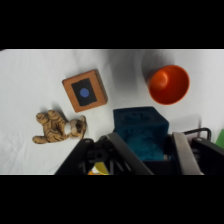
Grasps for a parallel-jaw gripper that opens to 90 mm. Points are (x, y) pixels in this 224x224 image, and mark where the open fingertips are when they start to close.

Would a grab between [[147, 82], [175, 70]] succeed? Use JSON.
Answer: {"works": false, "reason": "too_narrow"}

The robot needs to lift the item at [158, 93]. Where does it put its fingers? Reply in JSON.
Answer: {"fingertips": [[154, 103], [174, 63]]}

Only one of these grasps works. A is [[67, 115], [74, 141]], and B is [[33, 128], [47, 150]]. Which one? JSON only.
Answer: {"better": "A", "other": "slips"}

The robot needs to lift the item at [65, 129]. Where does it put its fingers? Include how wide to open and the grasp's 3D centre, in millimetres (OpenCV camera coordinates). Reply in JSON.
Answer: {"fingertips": [[70, 117], [71, 140]], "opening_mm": 71, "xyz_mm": [-114, 43, 335]}

